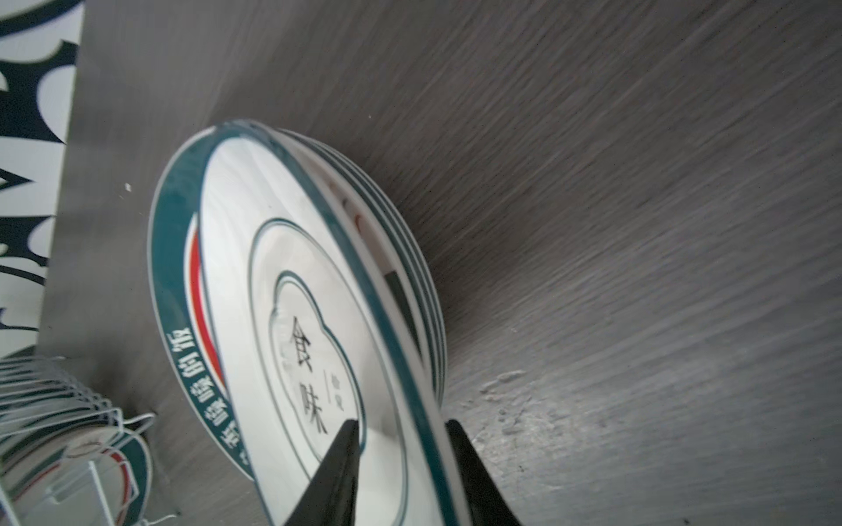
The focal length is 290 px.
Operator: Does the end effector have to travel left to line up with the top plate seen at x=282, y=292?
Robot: Yes.
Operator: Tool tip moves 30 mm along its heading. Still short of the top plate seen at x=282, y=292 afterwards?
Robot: Yes.
